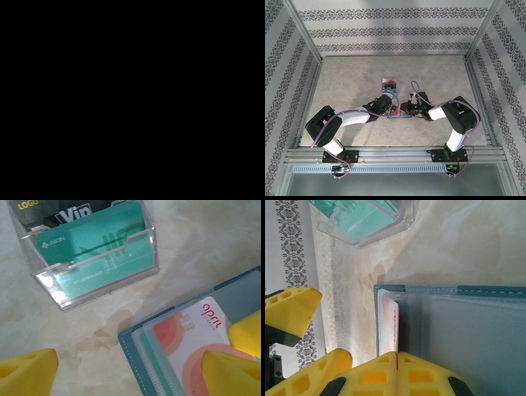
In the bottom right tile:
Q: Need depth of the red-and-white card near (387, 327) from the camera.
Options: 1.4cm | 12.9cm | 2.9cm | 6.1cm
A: 12.9cm
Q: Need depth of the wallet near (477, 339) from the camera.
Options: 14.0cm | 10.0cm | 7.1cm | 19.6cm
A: 7.1cm
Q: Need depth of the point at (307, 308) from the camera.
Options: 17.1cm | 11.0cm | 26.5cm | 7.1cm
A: 17.1cm
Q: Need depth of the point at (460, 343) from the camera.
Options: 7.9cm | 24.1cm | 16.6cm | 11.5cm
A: 7.9cm
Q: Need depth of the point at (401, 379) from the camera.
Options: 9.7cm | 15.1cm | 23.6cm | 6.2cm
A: 6.2cm
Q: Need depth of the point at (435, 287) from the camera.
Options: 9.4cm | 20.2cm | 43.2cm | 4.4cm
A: 9.4cm
